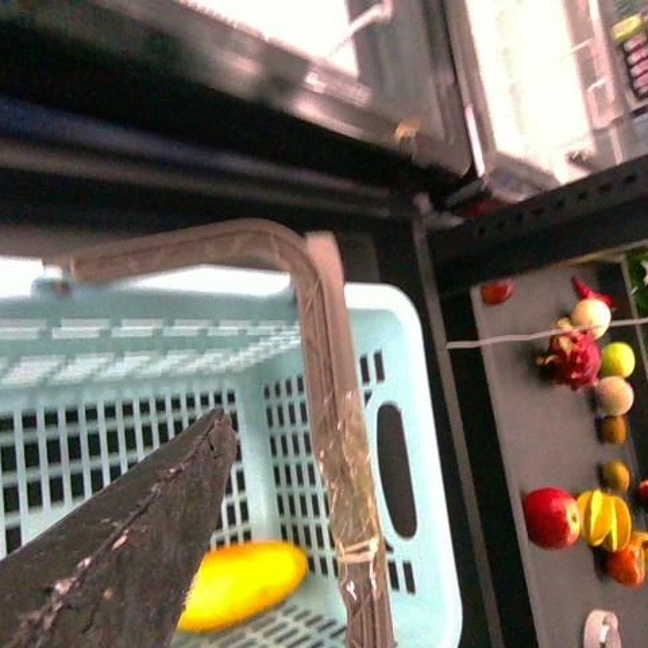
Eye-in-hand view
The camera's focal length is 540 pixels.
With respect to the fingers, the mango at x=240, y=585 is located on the left.
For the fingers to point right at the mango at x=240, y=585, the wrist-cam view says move down.
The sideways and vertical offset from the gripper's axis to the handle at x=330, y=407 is 3.4 centimeters to the left and 5.4 centimeters down.
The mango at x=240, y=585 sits 42.4 centimeters from the camera.
